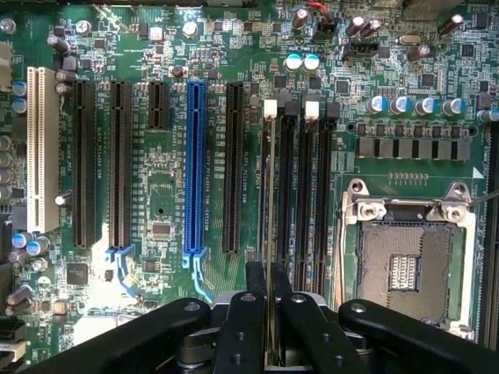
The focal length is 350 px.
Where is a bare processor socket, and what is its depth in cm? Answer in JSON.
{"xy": [402, 261], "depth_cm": 18.8}
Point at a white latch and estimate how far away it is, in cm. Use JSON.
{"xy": [269, 108], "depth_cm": 17.0}
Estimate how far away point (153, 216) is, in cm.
19.2
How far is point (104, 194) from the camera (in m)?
0.191
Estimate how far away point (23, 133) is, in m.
0.188
